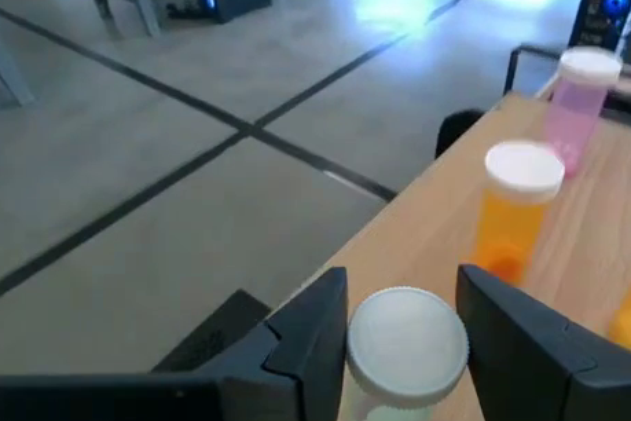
which direction does the small bottle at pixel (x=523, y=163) need to be dragged to reach the cap at pixel (x=406, y=333), right or left?
left
To put the cap at pixel (x=406, y=333) at the small bottle, which way in the frame must it move? Answer with up or down.
up
Is the cap at pixel (x=406, y=333) narrow enough to fit between fingers with a 4.3 cm opening? (Y/N)
Y
